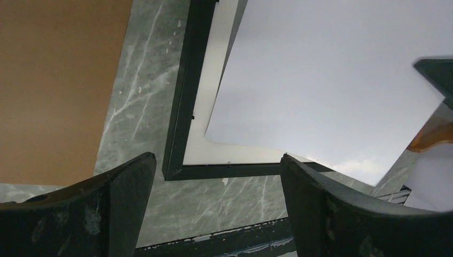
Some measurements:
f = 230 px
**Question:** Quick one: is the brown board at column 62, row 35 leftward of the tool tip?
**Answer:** Yes

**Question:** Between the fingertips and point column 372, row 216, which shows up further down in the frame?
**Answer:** Point column 372, row 216

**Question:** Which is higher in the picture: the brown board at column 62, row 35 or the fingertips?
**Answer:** The brown board at column 62, row 35

